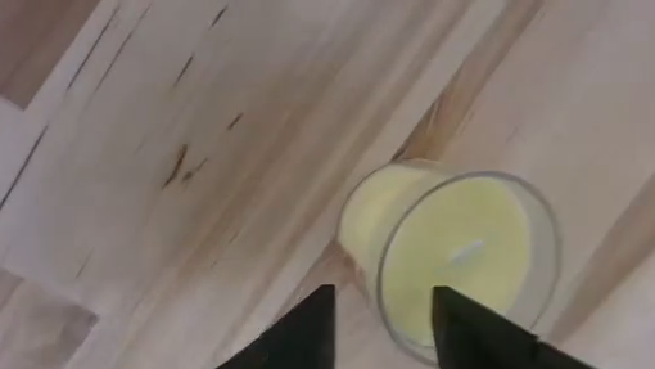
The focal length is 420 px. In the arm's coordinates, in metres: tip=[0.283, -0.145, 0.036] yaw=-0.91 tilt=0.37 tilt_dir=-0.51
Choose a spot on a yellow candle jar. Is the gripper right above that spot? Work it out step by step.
Yellow candle jar: at (452, 257)
Going straight down, the gripper lands at: (383, 307)
Offset right in the picture ≈ 0.017 m
Offset up in the picture ≈ 0.014 m
Picture right, in the arm's axes = (cos(yaw), sin(yaw)) = (cos(-0.91), sin(-0.91)) = (0.614, -0.790)
Picture up, in the arm's axes = (-sin(yaw), cos(yaw)) = (0.790, 0.614)
Move = offset right × picture right + offset up × picture up = 0.017 × (0.614, -0.790) + 0.014 × (0.790, 0.614) = (0.021, -0.005) m
Goal = tip + move = (0.283, -0.145) + (0.021, -0.005) = (0.304, -0.150) m
Length of the move = √(0.021² + (-0.005)²) = 0.022 m
Lined up (within 0.02 m)? 0.022 ≥ 0.02, so no
